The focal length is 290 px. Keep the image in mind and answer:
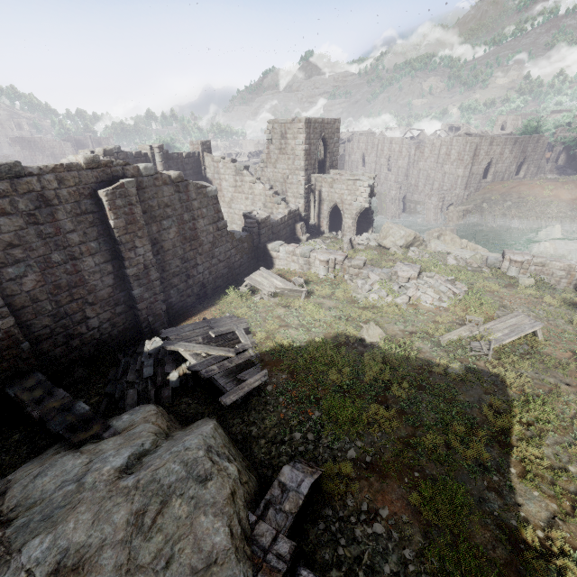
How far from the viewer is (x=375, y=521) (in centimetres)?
624

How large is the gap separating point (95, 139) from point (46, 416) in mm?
94432

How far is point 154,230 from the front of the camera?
1271 cm

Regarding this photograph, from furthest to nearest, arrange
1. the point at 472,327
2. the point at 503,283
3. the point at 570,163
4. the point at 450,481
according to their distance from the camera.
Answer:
1. the point at 570,163
2. the point at 503,283
3. the point at 472,327
4. the point at 450,481

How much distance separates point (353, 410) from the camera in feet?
27.9

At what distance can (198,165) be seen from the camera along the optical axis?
2547 cm

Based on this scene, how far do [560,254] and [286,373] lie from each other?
2906cm

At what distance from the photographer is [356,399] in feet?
29.5

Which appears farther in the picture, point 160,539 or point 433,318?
point 433,318

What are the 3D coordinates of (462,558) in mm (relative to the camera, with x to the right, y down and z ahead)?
(3132, 4848, 5180)

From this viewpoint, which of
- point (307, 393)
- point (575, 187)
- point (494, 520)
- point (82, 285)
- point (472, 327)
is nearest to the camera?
point (494, 520)

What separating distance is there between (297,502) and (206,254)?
12.6 m

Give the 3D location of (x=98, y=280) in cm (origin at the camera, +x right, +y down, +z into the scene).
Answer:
(-731, -30, 1111)

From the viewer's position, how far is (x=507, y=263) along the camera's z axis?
1725 cm

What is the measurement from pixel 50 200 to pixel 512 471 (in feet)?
49.4

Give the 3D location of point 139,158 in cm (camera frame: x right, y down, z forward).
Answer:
(-1078, -941, 2084)

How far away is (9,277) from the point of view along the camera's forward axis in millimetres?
8805

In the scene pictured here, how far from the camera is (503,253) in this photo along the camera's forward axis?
17781mm

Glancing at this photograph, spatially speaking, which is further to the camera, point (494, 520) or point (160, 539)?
point (494, 520)

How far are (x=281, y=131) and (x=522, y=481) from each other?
1078 inches

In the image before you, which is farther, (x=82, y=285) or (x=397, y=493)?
(x=82, y=285)

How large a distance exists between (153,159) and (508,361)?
2437 centimetres

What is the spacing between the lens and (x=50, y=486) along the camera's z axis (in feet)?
19.8
